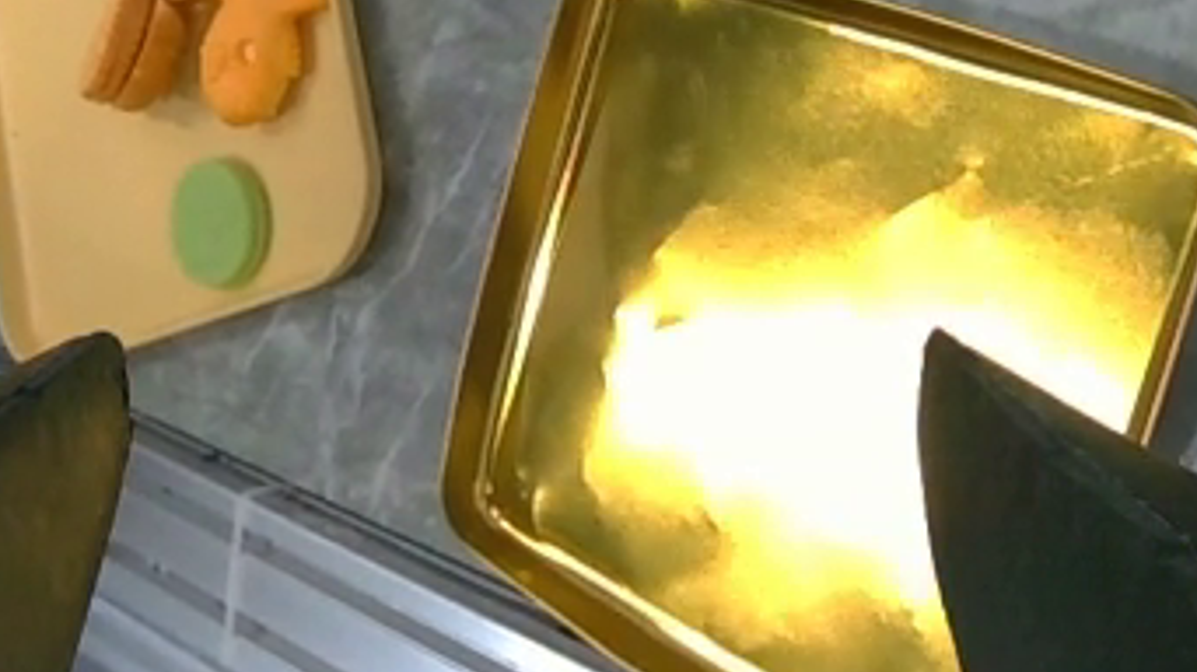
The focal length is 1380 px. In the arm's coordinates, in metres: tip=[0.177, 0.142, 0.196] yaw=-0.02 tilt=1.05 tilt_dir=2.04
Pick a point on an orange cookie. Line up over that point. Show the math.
Orange cookie: pixel (250, 50)
Where the gripper would land: (1104, 286)
Offset right in the picture ≈ -0.267 m
Offset up in the picture ≈ 0.066 m
Picture right, in the arm's axes = (cos(yaw), sin(yaw)) = (cos(-0.02), sin(-0.02)) = (1.000, -0.020)
Picture up, in the arm's axes = (-sin(yaw), cos(yaw)) = (0.020, 1.000)
Move = offset right × picture right + offset up × picture up = -0.267 × (1.000, -0.020) + 0.066 × (0.020, 1.000) = (-0.266, 0.071) m
Target = tip + move = (0.177, 0.142) + (-0.266, 0.071) = (-0.089, 0.213) m
Distance to move = √((-0.266)² + 0.071²) = 0.275 m
Lined up already (within 0.02 m)? 0.275 ≥ 0.02, so no
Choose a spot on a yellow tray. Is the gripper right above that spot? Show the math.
Yellow tray: pixel (782, 180)
Where the gripper would land: (1104, 286)
Offset right in the picture ≈ -0.078 m
Offset up in the picture ≈ 0.023 m
Picture right, in the arm's axes = (cos(yaw), sin(yaw)) = (cos(-0.02), sin(-0.02)) = (1.000, -0.020)
Picture up, in the arm's axes = (-sin(yaw), cos(yaw)) = (0.020, 1.000)
Move = offset right × picture right + offset up × picture up = -0.078 × (1.000, -0.020) + 0.023 × (0.020, 1.000) = (-0.078, 0.025) m
Target = tip + move = (0.177, 0.142) + (-0.078, 0.025) = (0.099, 0.167) m
Distance to move = √((-0.078)² + 0.025²) = 0.082 m
Lined up (within 0.02 m)? 0.082 ≥ 0.02, so no
